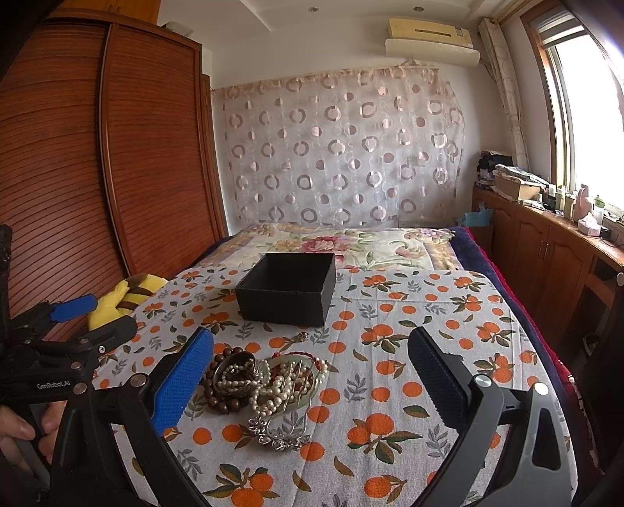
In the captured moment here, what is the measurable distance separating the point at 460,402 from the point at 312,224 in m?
2.305

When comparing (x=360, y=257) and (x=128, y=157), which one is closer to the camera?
(x=128, y=157)

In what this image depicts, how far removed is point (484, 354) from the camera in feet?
0.740

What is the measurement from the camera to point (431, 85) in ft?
4.882

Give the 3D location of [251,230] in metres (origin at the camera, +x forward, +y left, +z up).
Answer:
(1.547, 0.390, 0.215)

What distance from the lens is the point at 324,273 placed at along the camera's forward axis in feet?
1.351

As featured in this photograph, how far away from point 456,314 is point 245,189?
232.4cm

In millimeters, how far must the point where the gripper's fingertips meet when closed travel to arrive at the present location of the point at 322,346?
176

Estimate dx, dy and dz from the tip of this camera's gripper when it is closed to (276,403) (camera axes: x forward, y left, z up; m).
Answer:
(0.070, 0.033, -0.097)

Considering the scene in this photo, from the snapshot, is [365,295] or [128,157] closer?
[365,295]

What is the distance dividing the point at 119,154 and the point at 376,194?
1.984 meters

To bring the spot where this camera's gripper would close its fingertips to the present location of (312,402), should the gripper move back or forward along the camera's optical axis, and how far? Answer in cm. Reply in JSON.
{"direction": "forward", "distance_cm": 8.6}

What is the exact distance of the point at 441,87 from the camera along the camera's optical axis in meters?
1.468

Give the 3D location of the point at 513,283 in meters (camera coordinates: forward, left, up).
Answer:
(1.209, -1.390, -0.141)

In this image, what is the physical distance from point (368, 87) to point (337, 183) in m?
0.959

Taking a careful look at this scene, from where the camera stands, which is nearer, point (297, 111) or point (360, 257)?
point (360, 257)

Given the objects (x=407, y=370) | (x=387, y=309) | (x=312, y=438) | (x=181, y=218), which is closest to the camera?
(x=312, y=438)

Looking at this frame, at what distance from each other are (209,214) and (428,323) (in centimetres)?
139.9

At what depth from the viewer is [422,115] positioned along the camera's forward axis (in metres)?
1.644

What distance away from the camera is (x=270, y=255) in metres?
0.432

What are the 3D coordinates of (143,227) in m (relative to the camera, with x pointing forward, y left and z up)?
(0.875, 0.747, 0.159)

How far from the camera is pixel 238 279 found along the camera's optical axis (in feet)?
1.570

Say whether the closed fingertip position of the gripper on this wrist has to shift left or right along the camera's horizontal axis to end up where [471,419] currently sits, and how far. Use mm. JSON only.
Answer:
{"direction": "right", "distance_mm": 44}

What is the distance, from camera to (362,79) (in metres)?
1.625

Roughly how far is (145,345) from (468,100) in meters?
2.609

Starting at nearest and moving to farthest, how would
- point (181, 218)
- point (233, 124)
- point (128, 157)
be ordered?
point (128, 157), point (181, 218), point (233, 124)

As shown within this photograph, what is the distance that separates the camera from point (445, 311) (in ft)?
1.038
